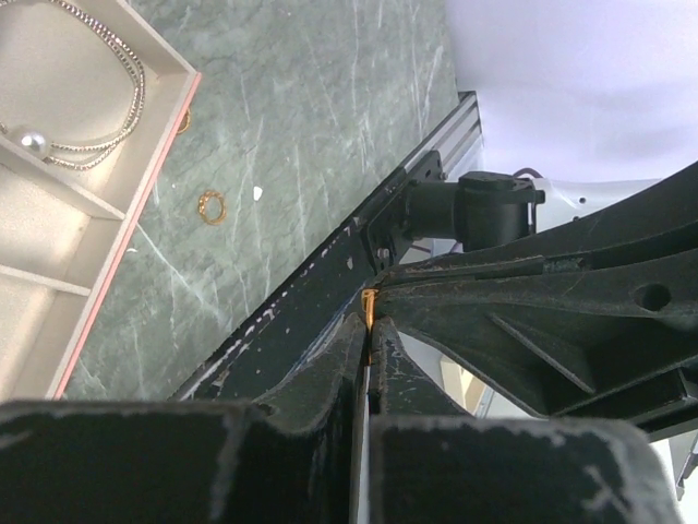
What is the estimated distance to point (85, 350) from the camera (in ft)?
0.828

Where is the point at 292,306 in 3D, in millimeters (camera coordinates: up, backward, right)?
(-36, -386, -44)

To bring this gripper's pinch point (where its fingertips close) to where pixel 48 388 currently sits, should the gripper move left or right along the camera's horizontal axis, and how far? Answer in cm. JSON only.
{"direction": "left", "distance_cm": 13.5}

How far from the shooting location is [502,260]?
143 mm

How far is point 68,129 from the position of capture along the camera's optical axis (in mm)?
233

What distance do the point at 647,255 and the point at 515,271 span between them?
1.52 inches

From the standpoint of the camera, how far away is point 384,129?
491 mm

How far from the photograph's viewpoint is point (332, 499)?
0.196 ft

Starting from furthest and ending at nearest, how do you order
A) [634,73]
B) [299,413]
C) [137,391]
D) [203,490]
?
[634,73] → [137,391] → [299,413] → [203,490]

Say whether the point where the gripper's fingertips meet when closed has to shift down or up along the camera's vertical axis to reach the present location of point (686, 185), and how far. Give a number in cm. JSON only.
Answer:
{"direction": "up", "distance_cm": 4.2}

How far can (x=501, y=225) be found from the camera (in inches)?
17.41

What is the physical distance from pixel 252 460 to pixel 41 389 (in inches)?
8.58

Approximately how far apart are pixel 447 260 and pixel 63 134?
0.632 ft

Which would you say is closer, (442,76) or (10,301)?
(10,301)

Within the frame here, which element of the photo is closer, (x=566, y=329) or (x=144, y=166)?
(x=566, y=329)

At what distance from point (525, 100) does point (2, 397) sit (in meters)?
0.688

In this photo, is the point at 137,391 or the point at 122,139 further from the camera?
the point at 137,391

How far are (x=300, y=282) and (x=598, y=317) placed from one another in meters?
0.275

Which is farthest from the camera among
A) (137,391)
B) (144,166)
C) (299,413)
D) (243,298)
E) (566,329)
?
(243,298)

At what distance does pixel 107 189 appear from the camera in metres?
0.247

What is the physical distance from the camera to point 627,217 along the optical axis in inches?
5.40

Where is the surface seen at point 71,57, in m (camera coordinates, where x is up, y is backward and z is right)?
(0.096, -0.232, -0.129)

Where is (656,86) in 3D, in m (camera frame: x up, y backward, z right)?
(0.230, -0.579, 0.403)

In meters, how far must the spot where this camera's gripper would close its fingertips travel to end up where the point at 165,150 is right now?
0.160

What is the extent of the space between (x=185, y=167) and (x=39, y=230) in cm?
9.2

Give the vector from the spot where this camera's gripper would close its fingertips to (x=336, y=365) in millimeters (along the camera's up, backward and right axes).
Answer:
(-3, 52, -10)

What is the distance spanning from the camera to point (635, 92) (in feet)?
1.951
